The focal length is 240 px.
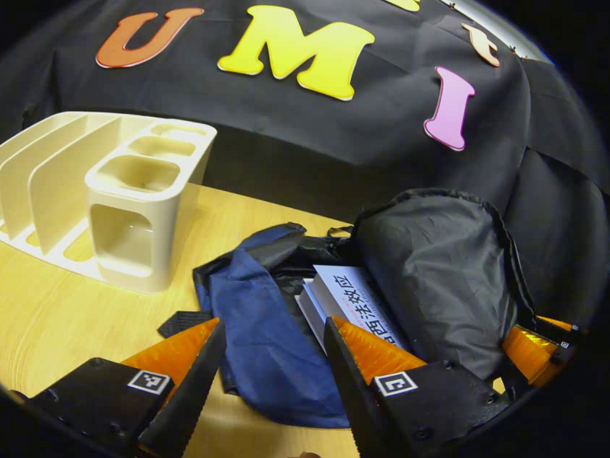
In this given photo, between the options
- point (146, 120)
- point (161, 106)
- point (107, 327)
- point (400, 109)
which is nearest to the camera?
point (107, 327)

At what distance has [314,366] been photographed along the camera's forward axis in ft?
0.693

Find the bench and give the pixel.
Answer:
[36, 313]

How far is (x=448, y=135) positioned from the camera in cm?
50.9

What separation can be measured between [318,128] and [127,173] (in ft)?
1.466

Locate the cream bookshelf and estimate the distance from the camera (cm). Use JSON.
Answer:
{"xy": [109, 205], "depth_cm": 15.1}

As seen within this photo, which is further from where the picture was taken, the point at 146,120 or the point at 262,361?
the point at 146,120

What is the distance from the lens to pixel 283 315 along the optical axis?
0.249 meters

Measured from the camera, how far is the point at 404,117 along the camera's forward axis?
0.512m

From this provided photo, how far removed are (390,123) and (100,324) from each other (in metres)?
0.728

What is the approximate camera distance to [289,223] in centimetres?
51.6

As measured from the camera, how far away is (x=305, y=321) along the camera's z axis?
270mm

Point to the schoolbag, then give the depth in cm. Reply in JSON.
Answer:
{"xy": [262, 329], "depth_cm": 22.5}

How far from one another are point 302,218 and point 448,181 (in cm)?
46.4

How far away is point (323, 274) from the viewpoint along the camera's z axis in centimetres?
26.2

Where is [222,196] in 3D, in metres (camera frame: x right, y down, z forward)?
(-0.204, -0.093, 0.539)

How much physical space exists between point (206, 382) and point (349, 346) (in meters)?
0.078

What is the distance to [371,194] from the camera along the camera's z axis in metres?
0.625

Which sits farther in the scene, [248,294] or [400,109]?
[400,109]

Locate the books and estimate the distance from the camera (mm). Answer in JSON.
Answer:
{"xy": [360, 303], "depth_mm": 237}

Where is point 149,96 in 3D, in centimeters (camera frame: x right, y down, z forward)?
(-38.8, -39.6, 39.4)
